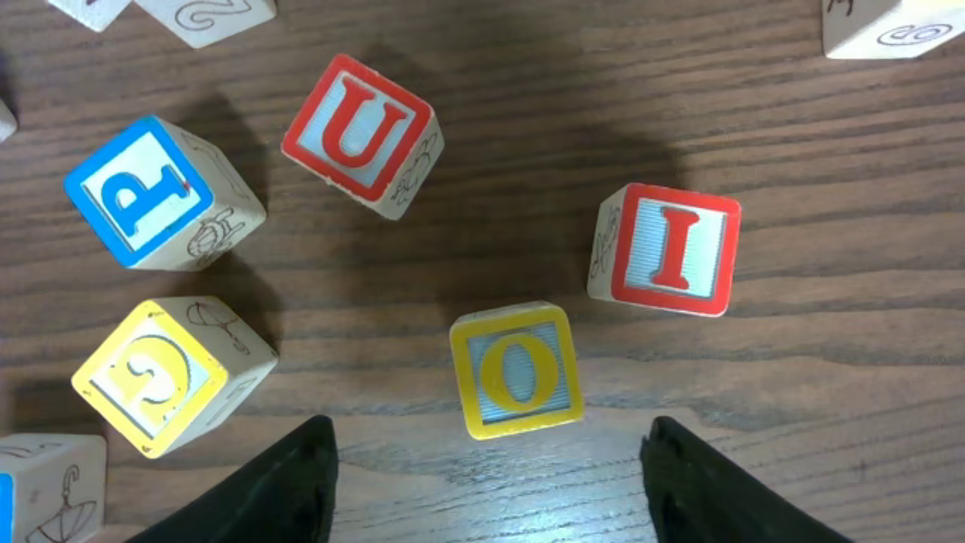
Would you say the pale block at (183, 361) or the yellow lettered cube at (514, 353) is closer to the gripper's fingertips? yellow lettered cube
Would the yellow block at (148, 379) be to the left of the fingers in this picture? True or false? True
